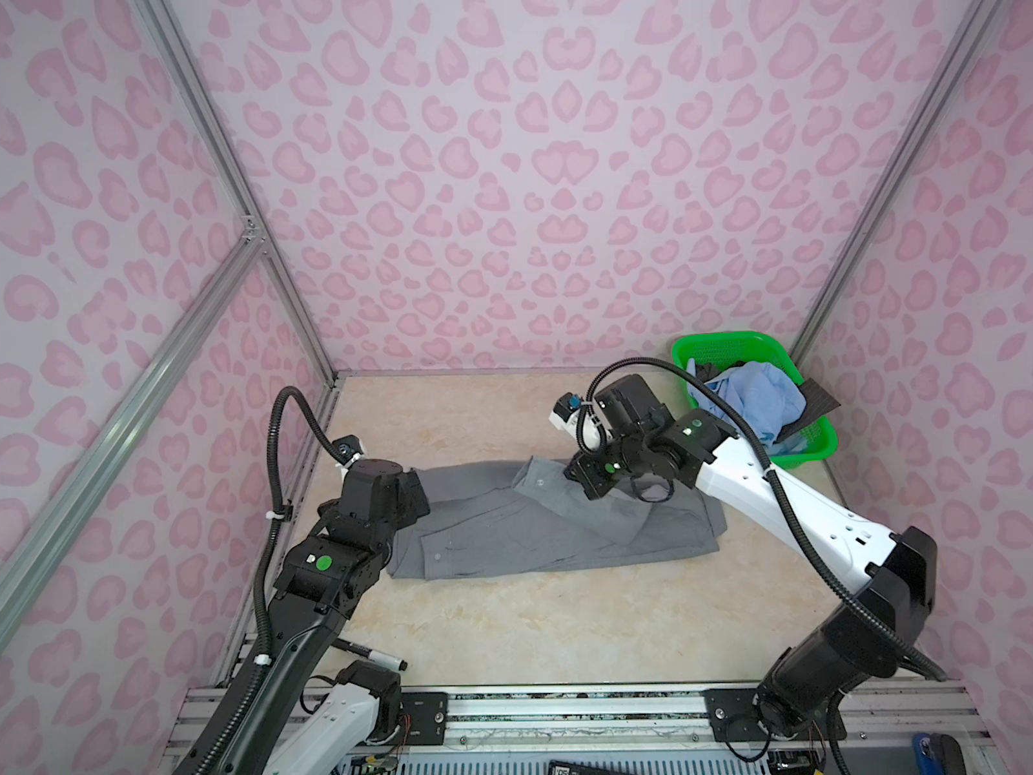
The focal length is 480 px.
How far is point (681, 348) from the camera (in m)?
1.167
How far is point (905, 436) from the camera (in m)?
0.905
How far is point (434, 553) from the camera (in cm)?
89.8
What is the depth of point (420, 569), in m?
0.883
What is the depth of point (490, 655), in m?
0.813
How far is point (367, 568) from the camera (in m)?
0.508
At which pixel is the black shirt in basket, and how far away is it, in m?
(818, 403), 1.009 m
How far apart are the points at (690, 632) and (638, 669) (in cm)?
11.1
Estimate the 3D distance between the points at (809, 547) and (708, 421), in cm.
17.2
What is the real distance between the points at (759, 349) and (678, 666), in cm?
74.8
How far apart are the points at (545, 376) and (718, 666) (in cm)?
72.0
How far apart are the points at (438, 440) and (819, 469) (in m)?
0.841
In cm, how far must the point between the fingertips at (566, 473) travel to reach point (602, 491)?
10.9
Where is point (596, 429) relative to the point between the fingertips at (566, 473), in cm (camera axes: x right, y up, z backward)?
3.6, 7.5, 9.6
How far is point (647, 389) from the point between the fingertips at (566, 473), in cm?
23.4
